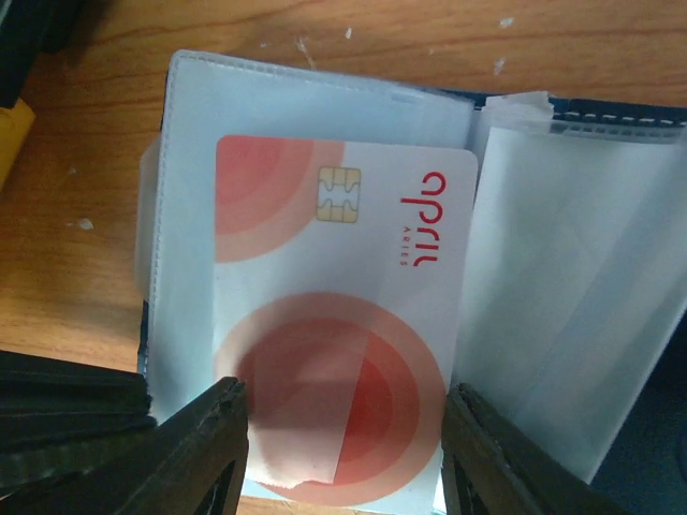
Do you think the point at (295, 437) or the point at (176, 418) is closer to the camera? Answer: Going with the point at (176, 418).
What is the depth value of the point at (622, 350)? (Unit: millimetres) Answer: 84 millimeters or so.
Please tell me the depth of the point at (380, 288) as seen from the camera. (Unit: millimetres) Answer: Depth: 90 millimeters.
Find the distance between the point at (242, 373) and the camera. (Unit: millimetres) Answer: Looks like 99 millimeters.
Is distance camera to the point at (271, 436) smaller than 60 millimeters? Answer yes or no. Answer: no
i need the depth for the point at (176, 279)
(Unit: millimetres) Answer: Its depth is about 103 millimeters.
